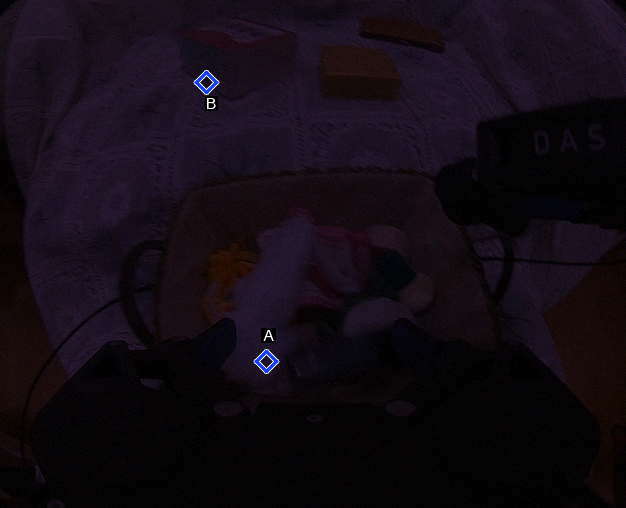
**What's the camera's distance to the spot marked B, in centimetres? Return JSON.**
{"estimate_cm": 28.4}

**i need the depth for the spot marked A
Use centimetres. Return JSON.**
{"estimate_cm": 15.2}

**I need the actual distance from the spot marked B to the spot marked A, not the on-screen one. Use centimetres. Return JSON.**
{"estimate_cm": 31.1}

